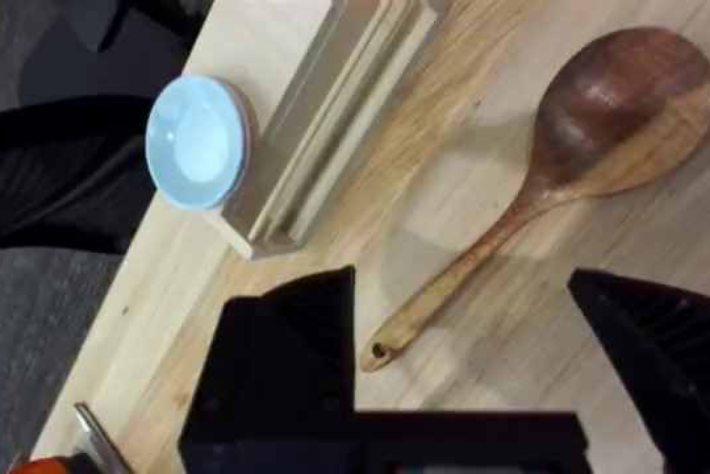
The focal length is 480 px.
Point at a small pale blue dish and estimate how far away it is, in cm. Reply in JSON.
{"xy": [199, 141], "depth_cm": 28.4}
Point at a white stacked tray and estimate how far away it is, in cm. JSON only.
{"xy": [328, 111], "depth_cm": 26.4}
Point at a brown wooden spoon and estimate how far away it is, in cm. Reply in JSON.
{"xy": [597, 120], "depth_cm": 23.0}
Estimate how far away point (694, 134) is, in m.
0.212
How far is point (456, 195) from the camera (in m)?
0.278
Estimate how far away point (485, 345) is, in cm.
27.7
